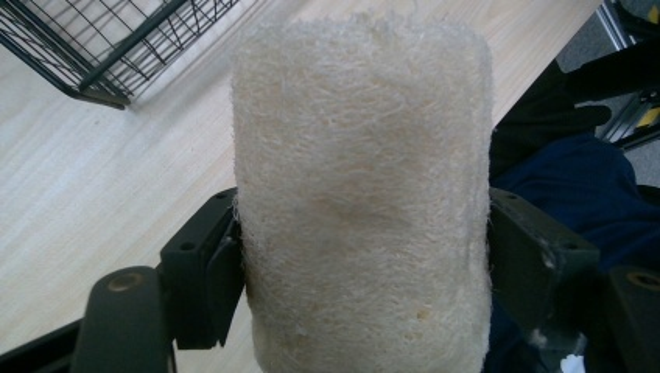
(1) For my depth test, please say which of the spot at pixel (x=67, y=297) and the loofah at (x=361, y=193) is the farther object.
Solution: the spot at pixel (x=67, y=297)
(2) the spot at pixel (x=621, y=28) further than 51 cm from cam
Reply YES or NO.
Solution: YES
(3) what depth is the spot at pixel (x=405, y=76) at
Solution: about 6.0 cm
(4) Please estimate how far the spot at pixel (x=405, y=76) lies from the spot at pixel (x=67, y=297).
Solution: about 24.7 cm
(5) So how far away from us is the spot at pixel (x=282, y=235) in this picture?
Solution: about 7.2 cm
